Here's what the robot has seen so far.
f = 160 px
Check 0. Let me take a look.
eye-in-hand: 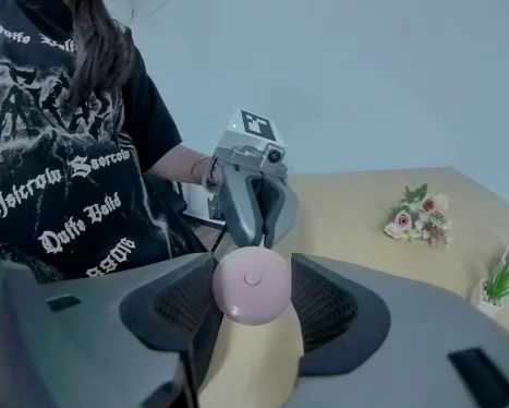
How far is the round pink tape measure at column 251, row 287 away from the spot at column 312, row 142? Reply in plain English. It's about 0.899 m.
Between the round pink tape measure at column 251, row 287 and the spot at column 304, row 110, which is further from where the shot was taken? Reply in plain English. the spot at column 304, row 110
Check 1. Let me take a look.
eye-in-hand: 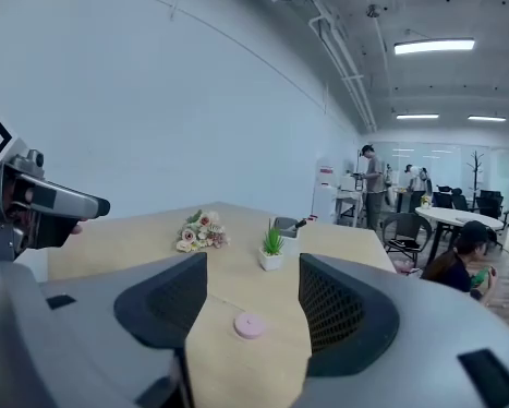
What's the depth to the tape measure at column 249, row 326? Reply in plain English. That's 0.259 m.
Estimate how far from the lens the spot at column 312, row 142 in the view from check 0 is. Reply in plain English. 0.845 m from the camera.
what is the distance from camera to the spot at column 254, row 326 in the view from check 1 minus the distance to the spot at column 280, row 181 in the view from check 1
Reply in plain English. Close to -1.588 m.
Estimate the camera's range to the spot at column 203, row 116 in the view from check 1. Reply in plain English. 1.018 m, roughly.
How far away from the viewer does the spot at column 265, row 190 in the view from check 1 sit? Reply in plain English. Approximately 1.671 m.
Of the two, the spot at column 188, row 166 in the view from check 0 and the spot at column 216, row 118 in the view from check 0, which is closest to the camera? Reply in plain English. The spot at column 188, row 166 in the view from check 0 sits closer.
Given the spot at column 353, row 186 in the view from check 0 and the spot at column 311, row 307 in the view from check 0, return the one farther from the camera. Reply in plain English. The spot at column 353, row 186 in the view from check 0 is the farther one.
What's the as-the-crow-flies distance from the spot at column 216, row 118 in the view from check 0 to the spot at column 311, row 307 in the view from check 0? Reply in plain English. approx 1.143 m
